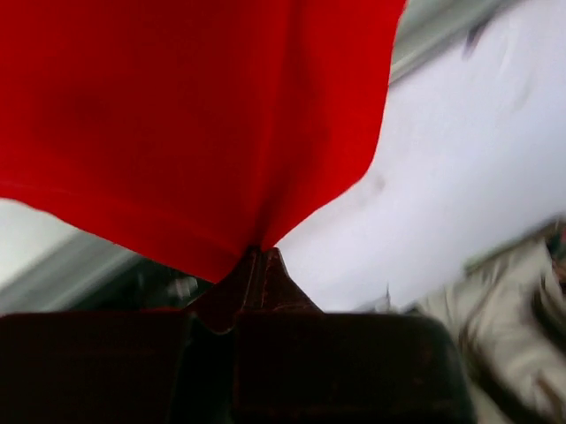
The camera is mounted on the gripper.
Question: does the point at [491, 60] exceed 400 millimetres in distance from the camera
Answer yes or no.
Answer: no

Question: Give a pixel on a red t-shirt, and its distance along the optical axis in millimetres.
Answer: [178, 116], 127 millimetres

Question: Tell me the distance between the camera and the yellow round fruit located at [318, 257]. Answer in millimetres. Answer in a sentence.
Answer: I don't see a yellow round fruit.

